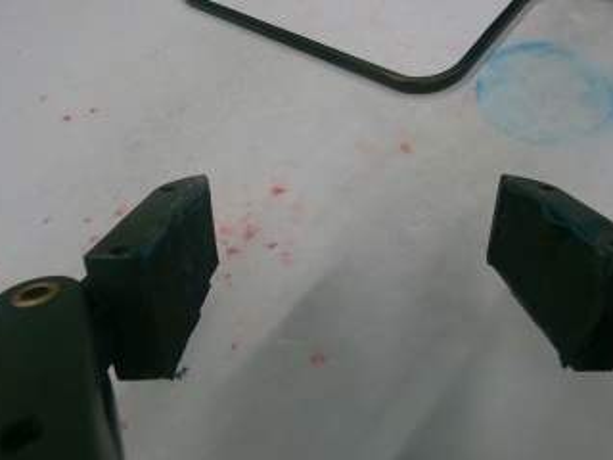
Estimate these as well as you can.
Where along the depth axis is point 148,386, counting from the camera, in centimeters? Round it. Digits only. 12
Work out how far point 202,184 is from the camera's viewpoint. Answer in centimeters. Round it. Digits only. 10
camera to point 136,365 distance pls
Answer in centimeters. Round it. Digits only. 8
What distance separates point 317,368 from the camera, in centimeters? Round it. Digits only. 11
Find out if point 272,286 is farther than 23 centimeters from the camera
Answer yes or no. no
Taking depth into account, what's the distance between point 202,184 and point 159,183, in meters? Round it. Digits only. 0.06
